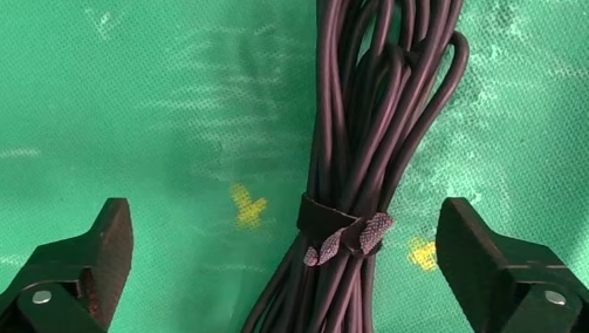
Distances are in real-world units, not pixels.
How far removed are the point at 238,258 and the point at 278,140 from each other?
4.5cm

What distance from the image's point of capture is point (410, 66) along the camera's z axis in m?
0.153

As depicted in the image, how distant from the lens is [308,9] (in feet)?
0.533

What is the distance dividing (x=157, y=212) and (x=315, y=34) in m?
0.080

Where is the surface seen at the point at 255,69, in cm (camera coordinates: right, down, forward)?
(-1.3, -3.1, 16.5)

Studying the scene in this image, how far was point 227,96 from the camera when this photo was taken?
167 millimetres

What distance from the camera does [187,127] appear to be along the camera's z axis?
168 mm

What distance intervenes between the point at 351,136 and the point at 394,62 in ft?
0.082

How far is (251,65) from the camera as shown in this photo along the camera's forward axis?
165 mm

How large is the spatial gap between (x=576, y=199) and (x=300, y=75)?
102 millimetres

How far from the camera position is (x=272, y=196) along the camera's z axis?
176mm

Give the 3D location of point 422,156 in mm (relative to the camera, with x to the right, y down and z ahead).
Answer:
(42, -3, 174)

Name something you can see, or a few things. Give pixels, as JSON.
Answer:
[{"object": "data cable", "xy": [367, 168]}]

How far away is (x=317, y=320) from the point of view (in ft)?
0.526

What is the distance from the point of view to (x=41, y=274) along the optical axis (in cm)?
11.1
